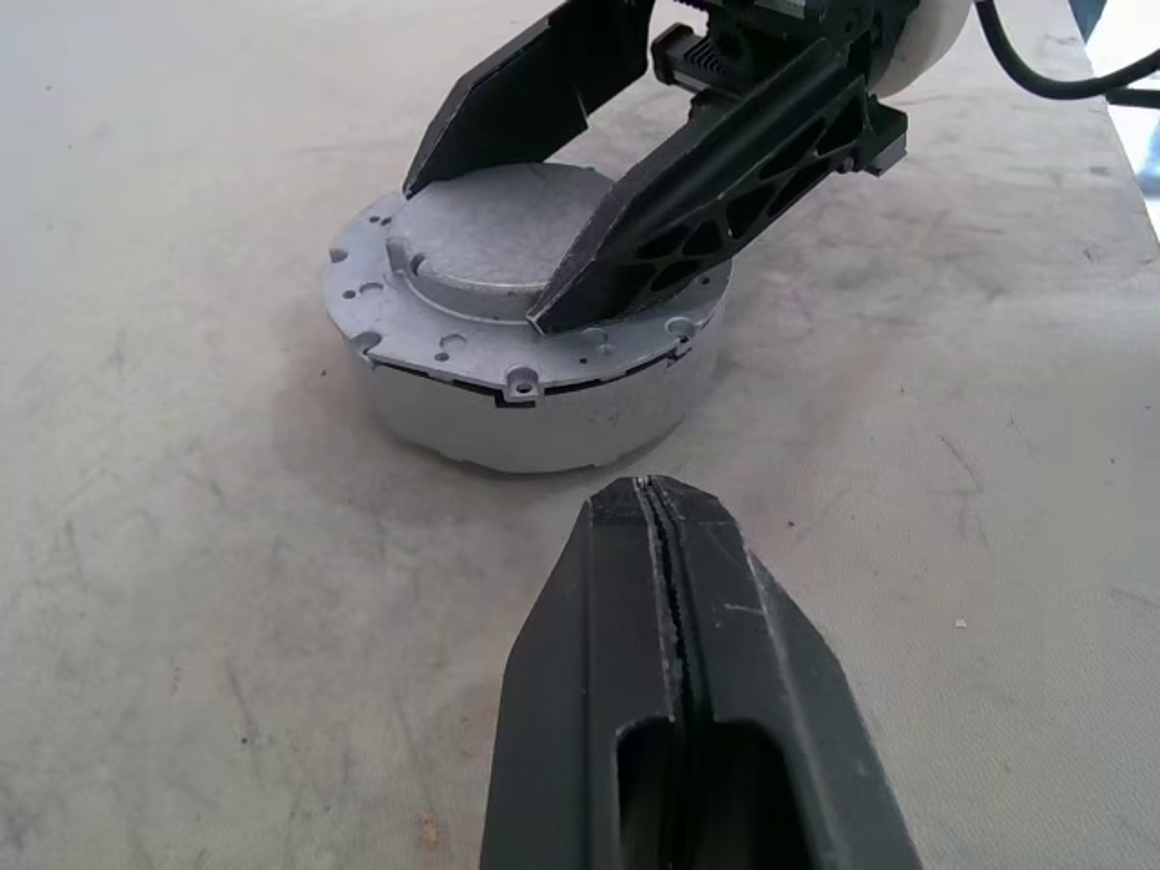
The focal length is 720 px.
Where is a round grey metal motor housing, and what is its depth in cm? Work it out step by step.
Pixel: (437, 272)
Edges: (323, 282), (717, 348)
Span in pixels = sqrt((717 - 323)^2 + (348 - 282)^2) = 399 px
True span: about 9.0 cm
Distance = focal length * true span / span in pixels = 720 * 9.0 / 399 = 16.2 cm
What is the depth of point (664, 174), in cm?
12.9
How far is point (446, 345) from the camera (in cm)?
14.5
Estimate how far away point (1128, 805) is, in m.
0.11
